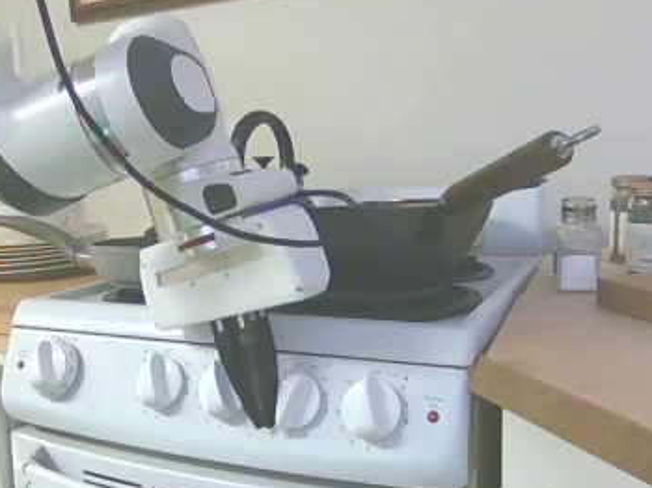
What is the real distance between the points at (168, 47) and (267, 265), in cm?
17.6
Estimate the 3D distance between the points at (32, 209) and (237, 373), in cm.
21.7
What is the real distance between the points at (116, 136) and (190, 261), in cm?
15.9
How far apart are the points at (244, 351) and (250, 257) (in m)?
0.09
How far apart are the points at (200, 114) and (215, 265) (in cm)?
13.9
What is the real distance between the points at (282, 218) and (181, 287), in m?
0.13
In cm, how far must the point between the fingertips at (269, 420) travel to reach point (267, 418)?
1.5
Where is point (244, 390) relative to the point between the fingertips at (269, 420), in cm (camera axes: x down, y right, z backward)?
-2.6, -2.1, 0.3
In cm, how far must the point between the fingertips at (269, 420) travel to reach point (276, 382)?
3.3
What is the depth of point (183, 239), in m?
0.61
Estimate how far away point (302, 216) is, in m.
0.57
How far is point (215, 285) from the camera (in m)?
0.61
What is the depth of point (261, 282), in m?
0.57
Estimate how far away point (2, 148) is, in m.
0.53
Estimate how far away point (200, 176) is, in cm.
58.8
